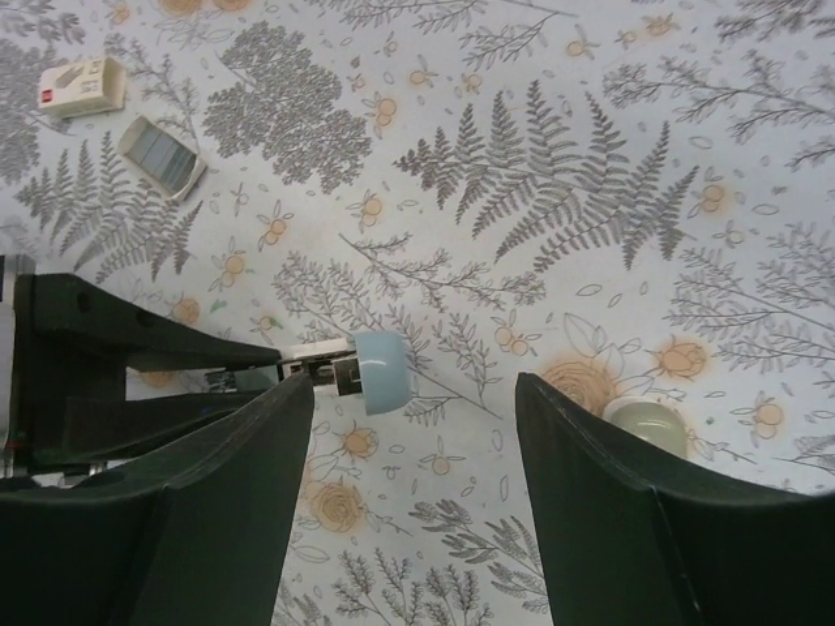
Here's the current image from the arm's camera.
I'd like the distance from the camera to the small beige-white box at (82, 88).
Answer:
Around 33.2 centimetres.
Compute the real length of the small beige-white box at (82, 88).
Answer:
It measures roughly 5.5 centimetres.
